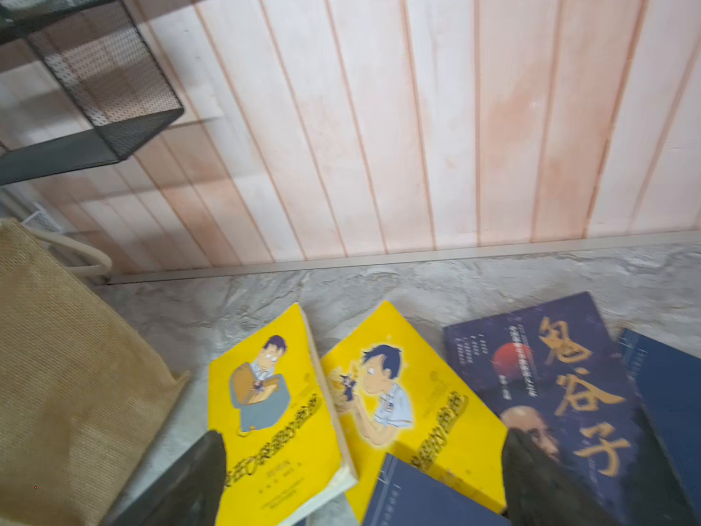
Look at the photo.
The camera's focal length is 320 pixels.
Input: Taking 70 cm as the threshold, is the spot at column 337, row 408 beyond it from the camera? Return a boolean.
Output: false
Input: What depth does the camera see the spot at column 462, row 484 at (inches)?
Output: 9.8 in
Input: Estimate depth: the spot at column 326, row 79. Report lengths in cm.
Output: 37.2 cm
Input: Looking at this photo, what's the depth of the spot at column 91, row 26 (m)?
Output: 0.383 m
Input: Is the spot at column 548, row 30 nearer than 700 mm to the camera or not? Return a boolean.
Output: true
